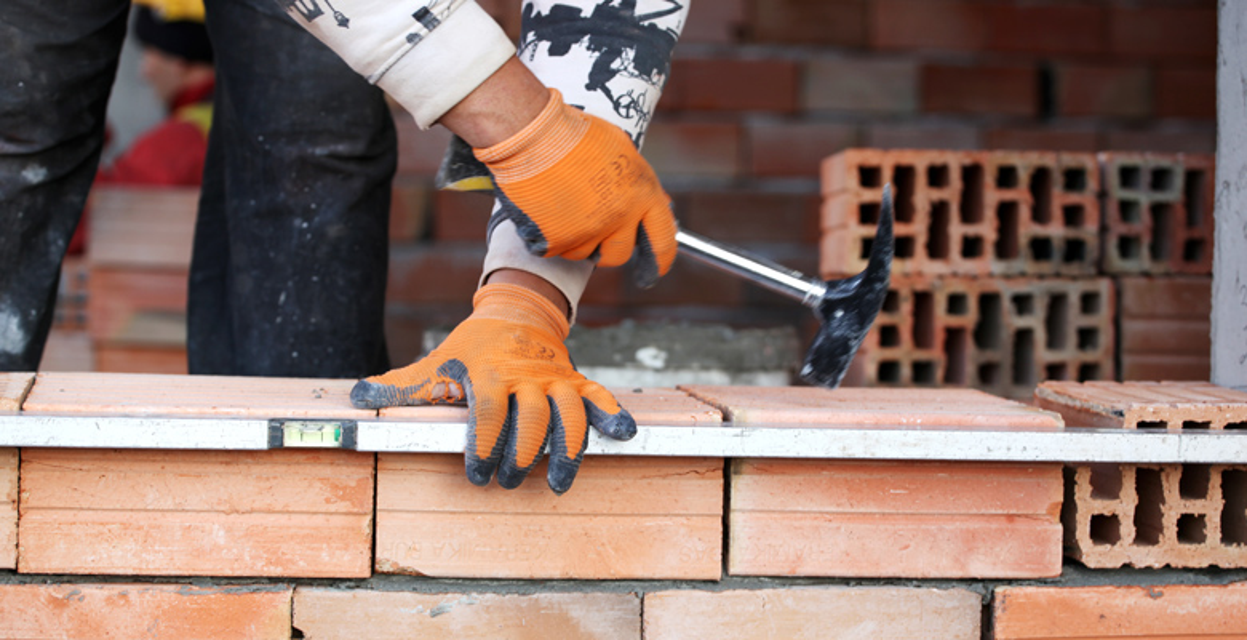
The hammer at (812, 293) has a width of 6 inches.
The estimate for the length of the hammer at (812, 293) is 13 inches.
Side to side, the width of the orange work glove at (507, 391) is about 5 inches.
